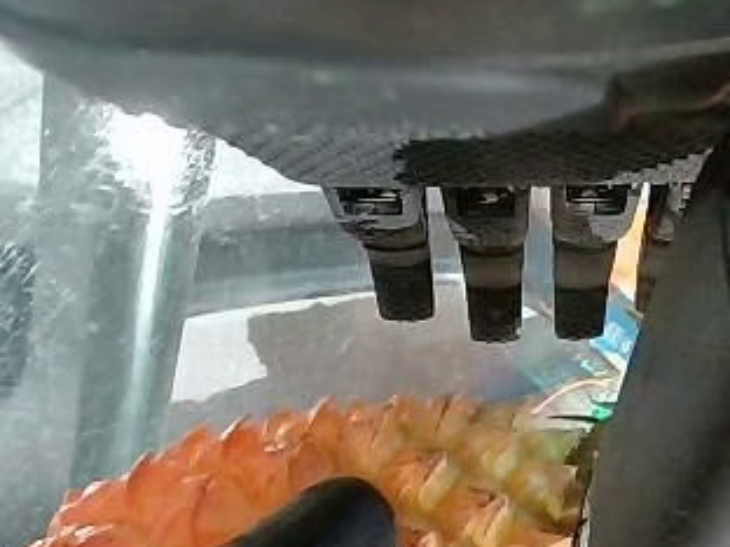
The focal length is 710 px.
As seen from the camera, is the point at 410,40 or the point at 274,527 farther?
the point at 274,527

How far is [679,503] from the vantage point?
0.186 ft

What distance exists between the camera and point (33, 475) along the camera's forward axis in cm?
36.5

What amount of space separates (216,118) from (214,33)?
0.015 m

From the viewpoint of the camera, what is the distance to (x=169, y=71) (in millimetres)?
64

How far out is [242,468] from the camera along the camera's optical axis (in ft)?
0.479

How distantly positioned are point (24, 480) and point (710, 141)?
1.201 feet

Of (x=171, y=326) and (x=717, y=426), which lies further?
(x=171, y=326)

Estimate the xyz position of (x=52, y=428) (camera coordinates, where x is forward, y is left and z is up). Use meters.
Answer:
(0.354, 0.135, -0.072)

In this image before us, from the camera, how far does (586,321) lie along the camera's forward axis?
0.157m

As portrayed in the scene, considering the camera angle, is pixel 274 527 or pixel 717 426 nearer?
pixel 717 426

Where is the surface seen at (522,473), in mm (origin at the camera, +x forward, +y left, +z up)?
(128, -29, -37)

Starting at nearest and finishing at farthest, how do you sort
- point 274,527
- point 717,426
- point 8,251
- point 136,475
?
1. point 717,426
2. point 274,527
3. point 136,475
4. point 8,251

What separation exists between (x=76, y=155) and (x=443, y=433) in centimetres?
19.9

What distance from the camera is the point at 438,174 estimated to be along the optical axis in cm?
9.9

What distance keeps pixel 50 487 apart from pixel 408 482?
0.974 ft

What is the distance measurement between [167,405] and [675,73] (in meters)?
0.359

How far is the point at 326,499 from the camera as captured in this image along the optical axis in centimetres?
11.6

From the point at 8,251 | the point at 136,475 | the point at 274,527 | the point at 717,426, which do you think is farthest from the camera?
the point at 8,251

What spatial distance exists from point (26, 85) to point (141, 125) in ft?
0.116

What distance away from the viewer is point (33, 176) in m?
0.285

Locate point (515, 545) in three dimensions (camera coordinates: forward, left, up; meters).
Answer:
(0.119, -0.026, -0.048)

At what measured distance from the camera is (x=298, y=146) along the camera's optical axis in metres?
0.089
